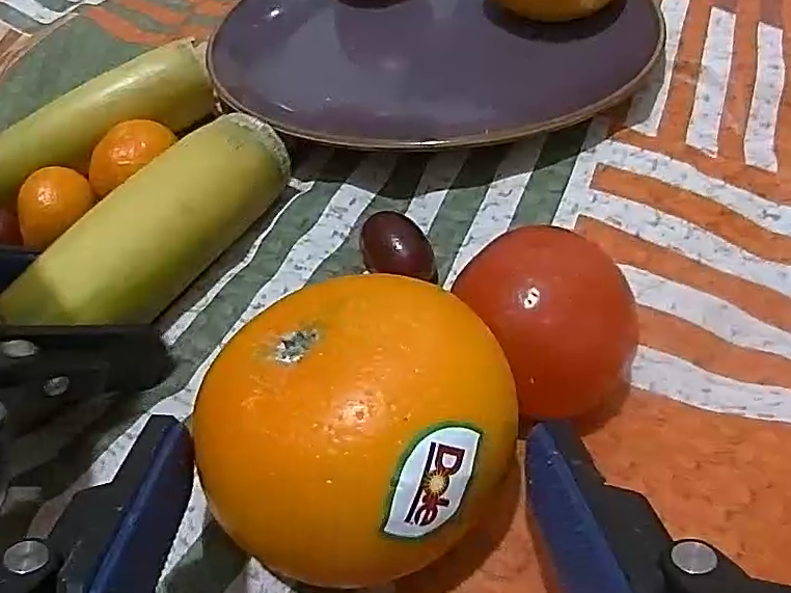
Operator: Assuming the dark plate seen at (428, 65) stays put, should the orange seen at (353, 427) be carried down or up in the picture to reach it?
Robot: up
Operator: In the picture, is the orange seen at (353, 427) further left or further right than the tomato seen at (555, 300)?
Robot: left
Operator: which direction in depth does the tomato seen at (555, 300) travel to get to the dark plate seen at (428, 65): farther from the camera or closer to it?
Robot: farther
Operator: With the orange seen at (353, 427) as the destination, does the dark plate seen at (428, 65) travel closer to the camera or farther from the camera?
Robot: closer
